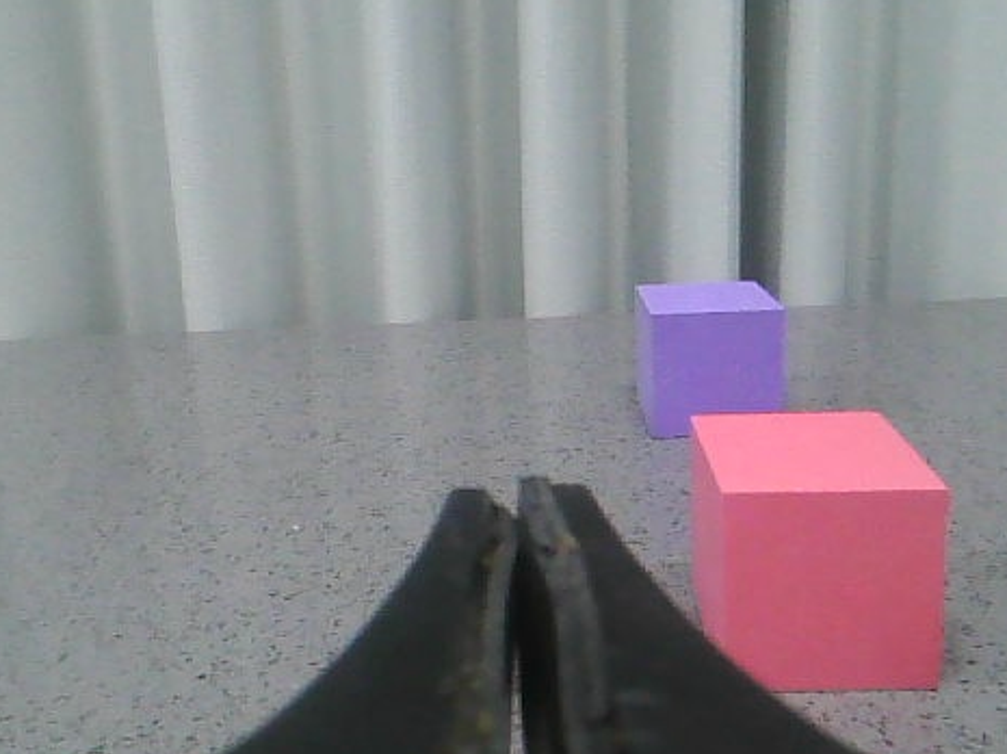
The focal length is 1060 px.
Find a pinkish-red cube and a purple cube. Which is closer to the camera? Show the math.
Pinkish-red cube: at (821, 514), depth: about 28.7 cm
Purple cube: at (711, 341), depth: about 48.3 cm
Compare the depths: 28.7 < 48.3
Closer to the camera: pinkish-red cube
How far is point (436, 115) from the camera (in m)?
0.71
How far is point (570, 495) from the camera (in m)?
0.12
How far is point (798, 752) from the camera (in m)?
0.07
